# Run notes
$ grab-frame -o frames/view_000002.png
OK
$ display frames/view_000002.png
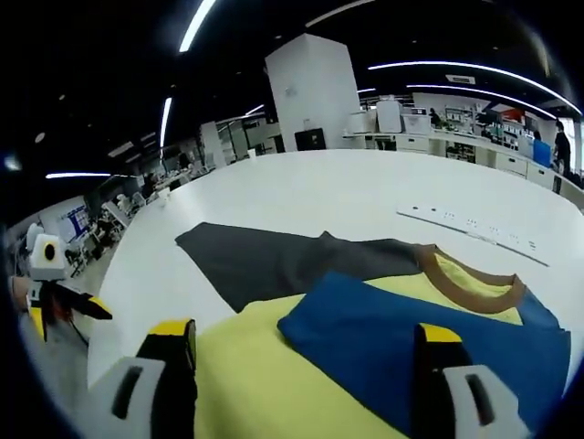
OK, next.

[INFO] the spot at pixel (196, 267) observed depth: 25.9cm.
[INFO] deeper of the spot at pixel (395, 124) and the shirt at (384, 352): The spot at pixel (395, 124).
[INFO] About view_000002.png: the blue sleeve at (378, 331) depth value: 12.7cm.
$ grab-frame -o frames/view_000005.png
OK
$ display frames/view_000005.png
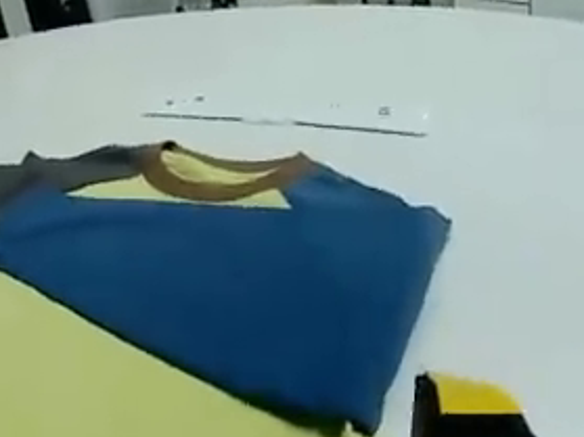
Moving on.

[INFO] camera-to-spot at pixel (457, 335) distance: 20.3cm.
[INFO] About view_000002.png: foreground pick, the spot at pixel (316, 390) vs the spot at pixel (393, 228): The spot at pixel (316, 390).
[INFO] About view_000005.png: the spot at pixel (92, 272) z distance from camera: 23.9cm.
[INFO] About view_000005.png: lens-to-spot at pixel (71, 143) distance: 40.5cm.
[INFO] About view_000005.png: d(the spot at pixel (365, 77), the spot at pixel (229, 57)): 22.5cm.
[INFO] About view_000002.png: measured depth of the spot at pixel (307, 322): 14.9cm.
